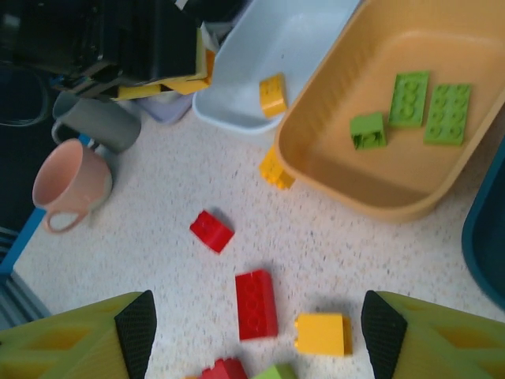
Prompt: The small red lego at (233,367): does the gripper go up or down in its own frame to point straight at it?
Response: down

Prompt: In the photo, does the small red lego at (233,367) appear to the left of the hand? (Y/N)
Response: Y

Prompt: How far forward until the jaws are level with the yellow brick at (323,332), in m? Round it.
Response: roughly 0.11 metres

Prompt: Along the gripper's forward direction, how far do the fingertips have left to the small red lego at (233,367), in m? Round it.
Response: roughly 0.12 metres

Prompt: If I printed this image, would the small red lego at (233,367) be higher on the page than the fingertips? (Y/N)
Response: N

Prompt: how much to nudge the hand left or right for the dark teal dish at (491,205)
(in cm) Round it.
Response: 18 centimetres to the right

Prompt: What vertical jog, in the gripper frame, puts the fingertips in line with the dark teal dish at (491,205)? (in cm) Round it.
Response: 4 centimetres down

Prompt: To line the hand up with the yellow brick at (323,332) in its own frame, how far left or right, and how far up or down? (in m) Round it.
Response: 0.06 metres to the right and 0.14 metres down

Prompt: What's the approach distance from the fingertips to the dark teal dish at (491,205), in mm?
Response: roughly 135 millimetres

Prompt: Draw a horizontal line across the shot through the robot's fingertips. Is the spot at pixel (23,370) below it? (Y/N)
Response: Y

